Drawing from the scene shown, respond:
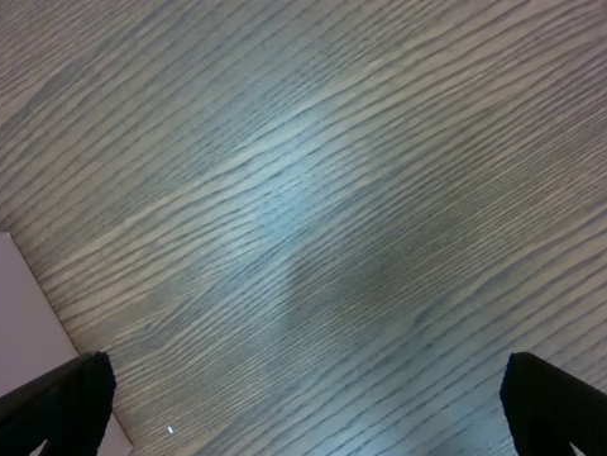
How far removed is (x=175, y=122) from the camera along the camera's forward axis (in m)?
0.29

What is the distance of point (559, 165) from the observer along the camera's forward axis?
0.917 feet

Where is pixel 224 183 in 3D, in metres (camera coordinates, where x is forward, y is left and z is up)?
(0.294, 0.057, 0.032)

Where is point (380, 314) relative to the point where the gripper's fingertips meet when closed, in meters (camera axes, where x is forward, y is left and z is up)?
(0.195, -0.055, -0.027)

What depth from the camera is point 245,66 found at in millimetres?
291

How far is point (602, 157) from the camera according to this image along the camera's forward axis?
278 mm

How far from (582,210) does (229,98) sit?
25.7 centimetres

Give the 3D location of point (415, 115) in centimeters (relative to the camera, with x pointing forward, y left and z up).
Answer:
(28.5, -7.8, 7.8)

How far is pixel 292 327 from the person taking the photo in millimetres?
294

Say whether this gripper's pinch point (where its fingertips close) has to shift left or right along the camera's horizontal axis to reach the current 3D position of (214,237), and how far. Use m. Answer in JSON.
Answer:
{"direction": "left", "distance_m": 0.064}

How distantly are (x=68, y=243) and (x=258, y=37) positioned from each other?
0.20 m

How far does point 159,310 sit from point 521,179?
0.893 ft

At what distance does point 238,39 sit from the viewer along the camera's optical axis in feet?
0.95

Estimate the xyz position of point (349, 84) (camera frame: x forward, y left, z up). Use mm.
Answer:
(287, -32, 101)

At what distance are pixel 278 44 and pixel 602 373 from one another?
12.61 inches

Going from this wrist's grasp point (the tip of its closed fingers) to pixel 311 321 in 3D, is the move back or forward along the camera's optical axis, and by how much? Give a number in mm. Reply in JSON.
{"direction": "forward", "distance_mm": 198}

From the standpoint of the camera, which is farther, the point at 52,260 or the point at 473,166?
the point at 52,260

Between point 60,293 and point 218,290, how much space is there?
12.0cm

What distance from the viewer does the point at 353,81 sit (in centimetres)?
28.7

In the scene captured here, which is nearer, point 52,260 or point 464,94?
point 464,94

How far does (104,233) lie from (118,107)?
0.306 feet

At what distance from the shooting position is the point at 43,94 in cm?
30.1

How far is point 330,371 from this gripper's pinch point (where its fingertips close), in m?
0.21

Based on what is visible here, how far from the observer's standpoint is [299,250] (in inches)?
11.50
